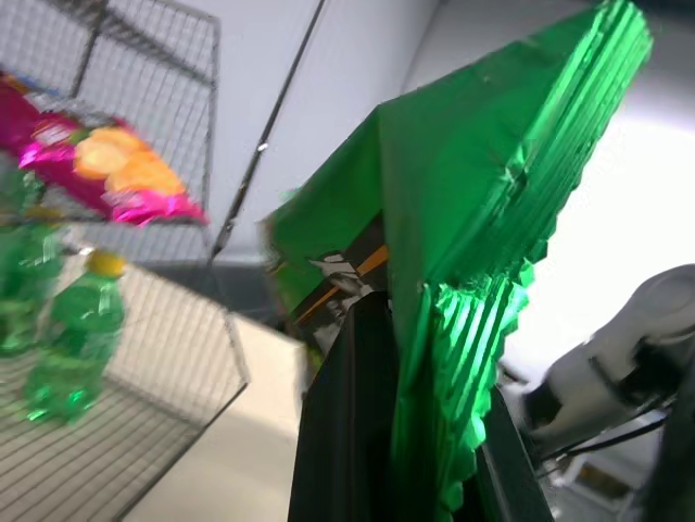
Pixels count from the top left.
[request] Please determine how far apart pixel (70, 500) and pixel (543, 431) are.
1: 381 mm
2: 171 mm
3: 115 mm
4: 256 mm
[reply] 1
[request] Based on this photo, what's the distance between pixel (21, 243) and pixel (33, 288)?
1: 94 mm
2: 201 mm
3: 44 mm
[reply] 3
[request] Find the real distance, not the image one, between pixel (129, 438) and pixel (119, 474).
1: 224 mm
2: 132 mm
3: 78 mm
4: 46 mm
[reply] 4
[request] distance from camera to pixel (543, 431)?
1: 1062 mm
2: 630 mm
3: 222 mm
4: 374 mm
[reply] 4
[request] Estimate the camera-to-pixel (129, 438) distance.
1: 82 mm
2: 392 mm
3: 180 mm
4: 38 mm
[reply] 2
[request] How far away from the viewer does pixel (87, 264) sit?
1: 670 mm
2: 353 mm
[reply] 2
